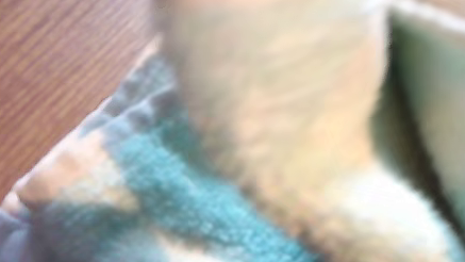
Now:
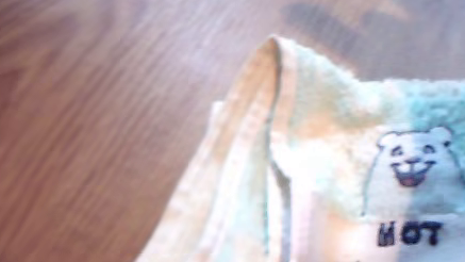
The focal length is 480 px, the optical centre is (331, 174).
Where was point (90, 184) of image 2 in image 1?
[42, 31]
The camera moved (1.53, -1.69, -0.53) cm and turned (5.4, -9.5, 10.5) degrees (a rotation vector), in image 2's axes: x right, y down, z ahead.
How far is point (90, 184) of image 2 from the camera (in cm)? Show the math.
Match in image 1: (42, 31)
Lens distortion: small
Corrected for the turn = (42, 31) rotated by (-5.4, 9.5, -10.5) degrees = (130, 131)
Shift in y = 131 - 184 = -53 px
Pixels from centre = 131 - 174 = -43 px
Depth = (focal length * move down - pixels from centre * move ahead) / shift = (480 * (-1.69) - (-43) * (-0.53)) / (-53) = (-811.2 - 22.79) / (-53) = -833.99 / (-53) = 15.7 cm
